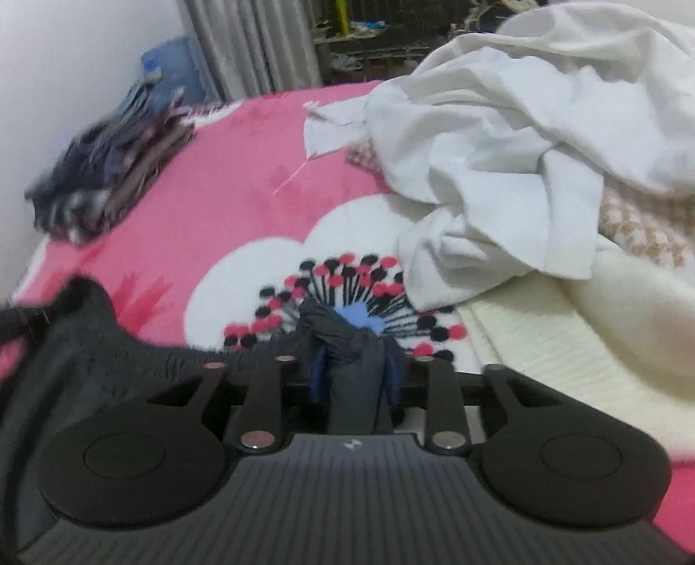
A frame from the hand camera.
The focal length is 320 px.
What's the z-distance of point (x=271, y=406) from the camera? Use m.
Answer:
I'd say 0.067 meters.
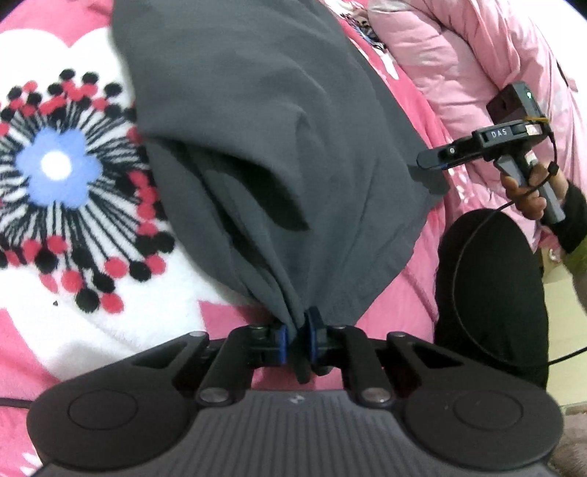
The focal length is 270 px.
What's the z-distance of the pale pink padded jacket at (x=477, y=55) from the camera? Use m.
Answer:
I'd say 0.342 meters.
